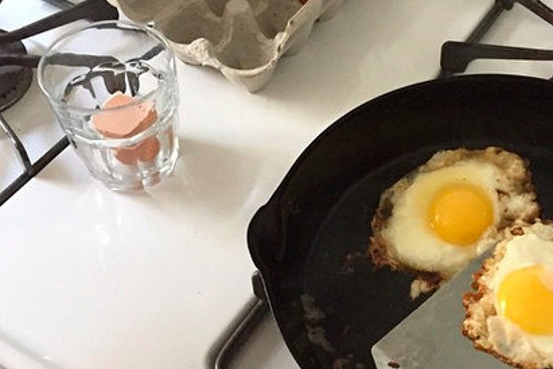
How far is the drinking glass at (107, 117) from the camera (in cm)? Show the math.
Edge pixels: (118, 21), (119, 193)
Real span ≈ 16.5 cm
Span in pixels = √((119 - 118)² + (193 - 21)²) = 172 px
Focal length ≈ 840 px
Depth = focal length × real span / span in pixels = 840 × 16.5 / 172 = 80.6 cm
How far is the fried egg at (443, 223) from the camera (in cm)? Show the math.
Edge pixels: (374, 263), (524, 159)
Real span ≈ 16.7 cm
Span in pixels = √((524 - 374)² + (263 - 159)²) = 183 px
Depth = focal length × real span / span in pixels = 840 × 16.7 / 183 = 76.7 cm
